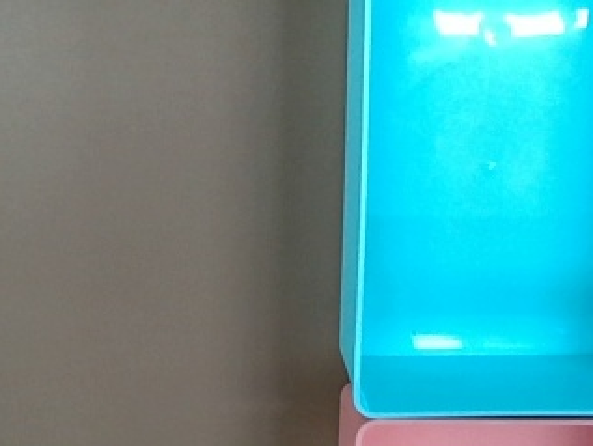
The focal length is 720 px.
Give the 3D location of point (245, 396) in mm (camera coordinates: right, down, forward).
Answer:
(-43, 142, 587)

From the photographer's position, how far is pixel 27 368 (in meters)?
0.561

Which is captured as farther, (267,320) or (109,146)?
(267,320)

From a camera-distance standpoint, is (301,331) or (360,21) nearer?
(360,21)

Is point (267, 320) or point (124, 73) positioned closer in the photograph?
point (124, 73)

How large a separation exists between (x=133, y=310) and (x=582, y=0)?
1.364 feet

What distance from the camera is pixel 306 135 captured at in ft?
1.850

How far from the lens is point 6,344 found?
55.6 centimetres

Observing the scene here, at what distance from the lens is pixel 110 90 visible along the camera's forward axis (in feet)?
1.772

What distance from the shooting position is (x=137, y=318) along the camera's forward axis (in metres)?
0.567

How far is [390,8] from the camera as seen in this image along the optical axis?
0.559m

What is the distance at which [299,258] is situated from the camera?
1.892 feet

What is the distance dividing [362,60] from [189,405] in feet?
0.998

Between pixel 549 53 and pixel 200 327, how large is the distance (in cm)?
34.0

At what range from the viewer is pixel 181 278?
0.567 m

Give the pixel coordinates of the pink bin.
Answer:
[526,435]

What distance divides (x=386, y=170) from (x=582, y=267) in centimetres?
17.7

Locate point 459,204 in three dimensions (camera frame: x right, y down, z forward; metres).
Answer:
(0.125, -0.014, 0.588)
